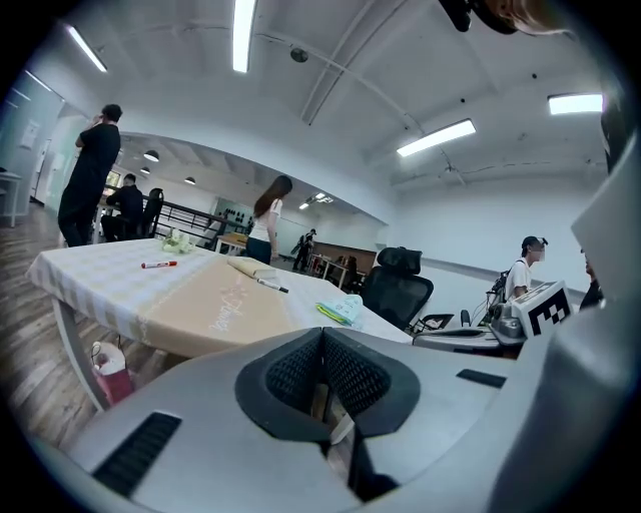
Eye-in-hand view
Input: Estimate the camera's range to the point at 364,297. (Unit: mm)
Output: About 1246 millimetres.
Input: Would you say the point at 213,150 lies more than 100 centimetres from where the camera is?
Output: yes
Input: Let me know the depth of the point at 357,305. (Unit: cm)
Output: About 59.3 centimetres.
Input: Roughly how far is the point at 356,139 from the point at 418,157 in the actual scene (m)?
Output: 1.531 metres
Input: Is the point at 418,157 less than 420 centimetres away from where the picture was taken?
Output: yes
